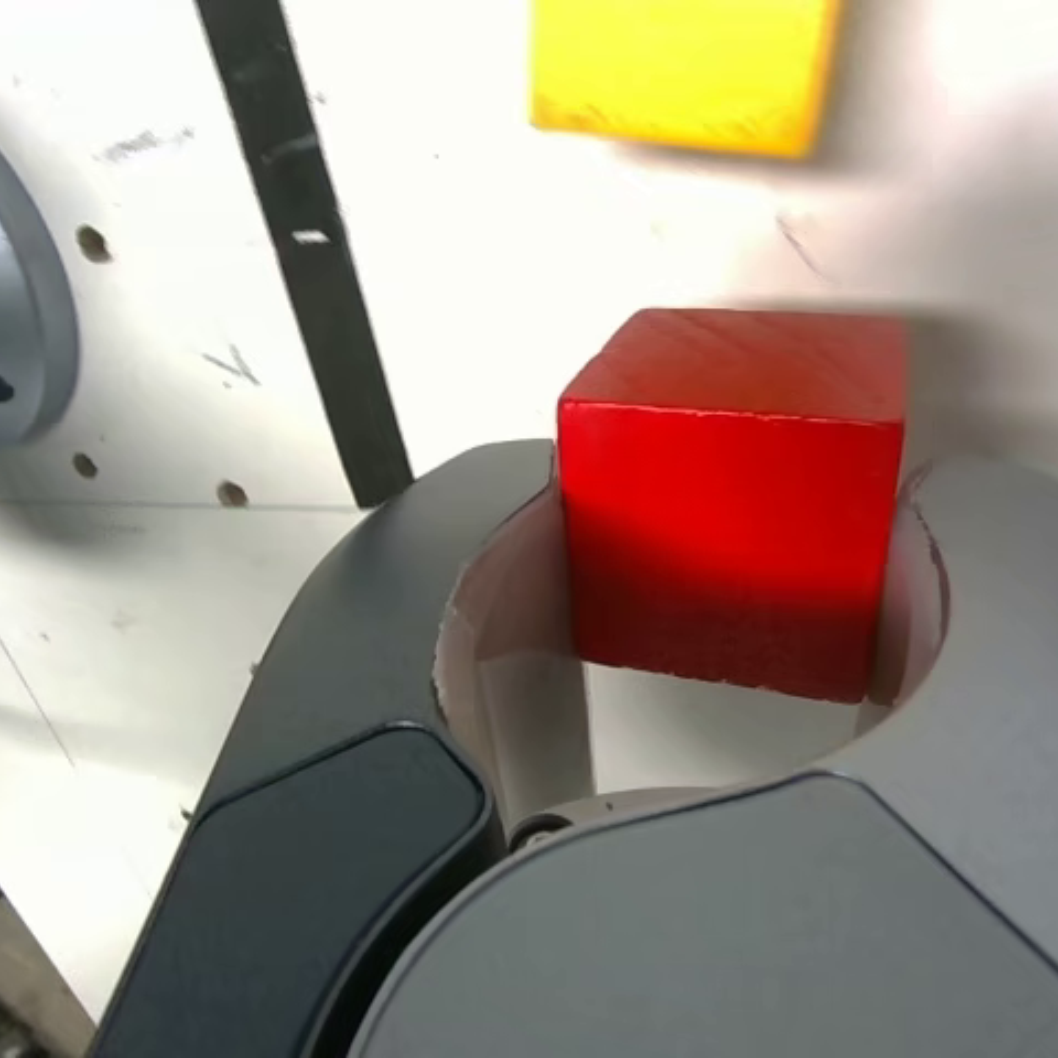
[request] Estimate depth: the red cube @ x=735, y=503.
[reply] 10.3 cm
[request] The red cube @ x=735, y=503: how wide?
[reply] 4.0 cm
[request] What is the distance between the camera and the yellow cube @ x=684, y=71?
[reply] 11.3 cm
